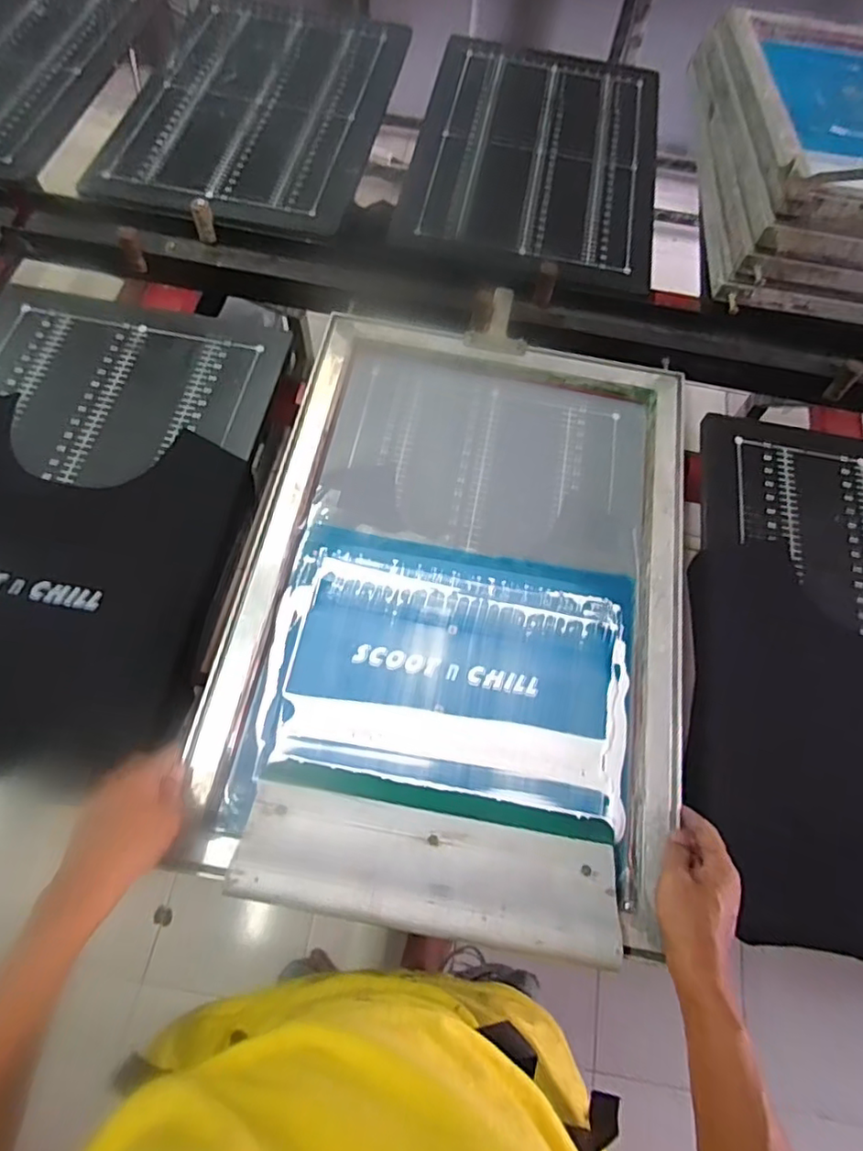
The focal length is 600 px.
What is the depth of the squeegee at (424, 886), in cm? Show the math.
Edge pixels: (241, 836), (617, 908)
Real span: about 34.3 cm
Apparent span = sqrt((617 - 241)^2 + (908 - 836)^2) = 383 px
Depth = focal length * real span / apparent span = 600 * 34.3 / 383 = 53.7 cm
